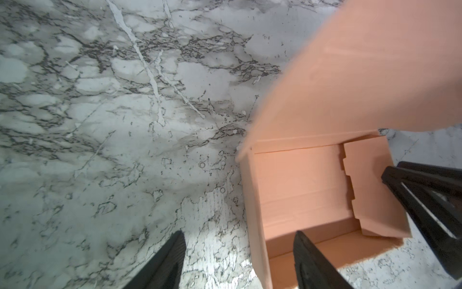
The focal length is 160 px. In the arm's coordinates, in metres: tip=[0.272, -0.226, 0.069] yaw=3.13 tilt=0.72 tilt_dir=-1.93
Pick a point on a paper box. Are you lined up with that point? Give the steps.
Paper box: at (326, 155)
Going straight down, the gripper lands at: (217, 217)
Error right in the image ≈ 0.126 m
Error up in the image ≈ 0.058 m
Image right, in the arm's axes = (cos(yaw), sin(yaw)) = (cos(3.13), sin(3.13)) = (-1.000, 0.012)
Image up, in the arm's axes = (-sin(yaw), cos(yaw)) = (-0.012, -1.000)
Move = error right * image right + error up * image up = 0.126 * (-1.000, 0.012) + 0.058 * (-0.012, -1.000) = (-0.127, -0.056) m
Target = tip + move = (0.272, -0.226) + (-0.127, -0.056) = (0.145, -0.282) m
Length of the move = sqrt((-0.127)^2 + (-0.056)^2) = 0.139 m
Lined up (within 0.02 m)? 0.139 >= 0.02, so no
